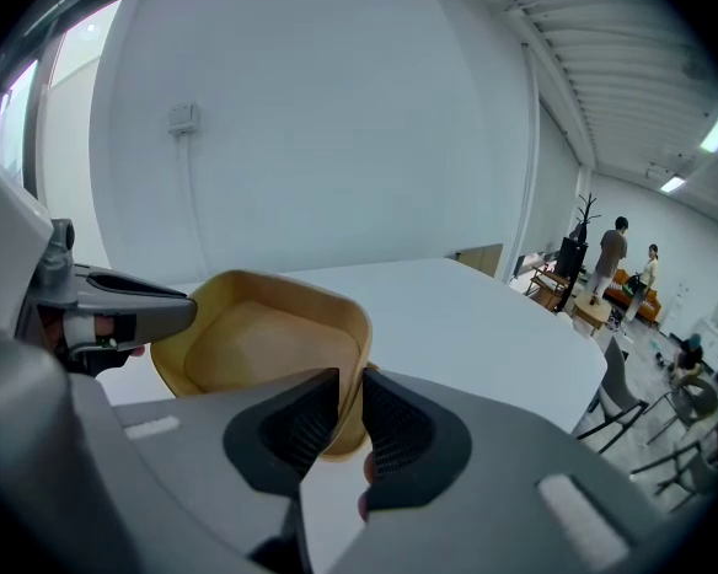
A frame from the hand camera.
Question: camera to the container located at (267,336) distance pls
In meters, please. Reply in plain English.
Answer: From the viewpoint of this photo, the container located at (267,336) is 0.155 m away.

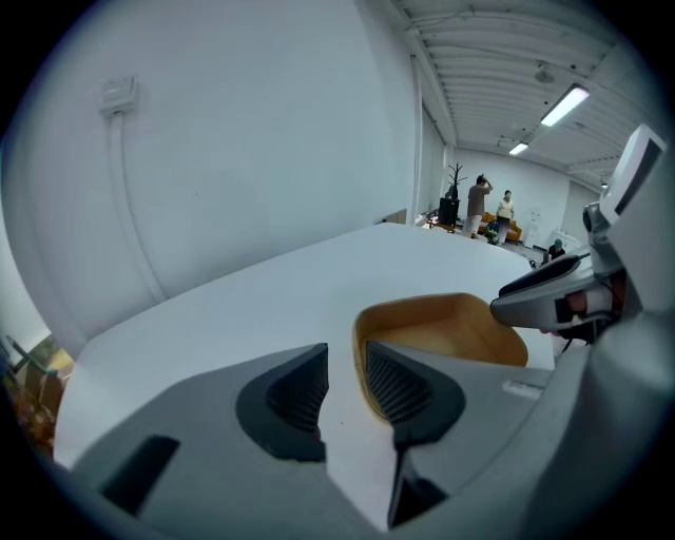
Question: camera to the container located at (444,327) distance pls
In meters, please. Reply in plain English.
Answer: From the viewpoint of this photo, the container located at (444,327) is 0.171 m away.

